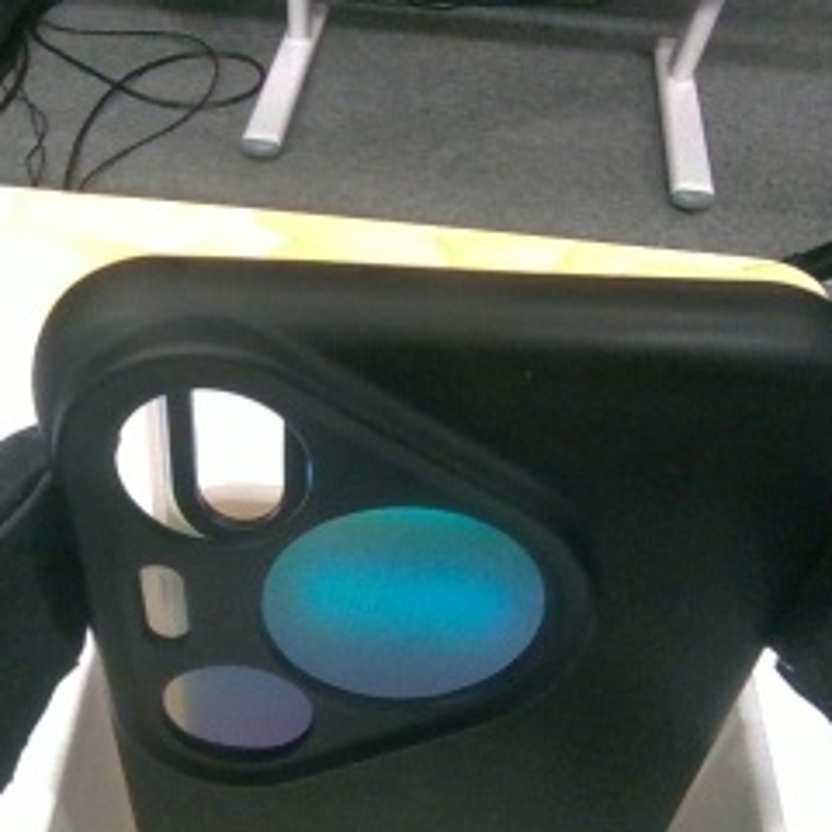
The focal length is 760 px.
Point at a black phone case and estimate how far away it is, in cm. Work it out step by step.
Location: (473, 559)
Edges: (78, 546), (823, 546)
Size in pixels = 823 − 78 = 745 px
Actual size ≈ 7.5 cm
Distance = focal length × actual size ÷ size in pixels = 760 × 7.5 ÷ 745 = 7.7 cm
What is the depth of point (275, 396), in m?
0.068
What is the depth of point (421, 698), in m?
0.086
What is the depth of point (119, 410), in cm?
7.0
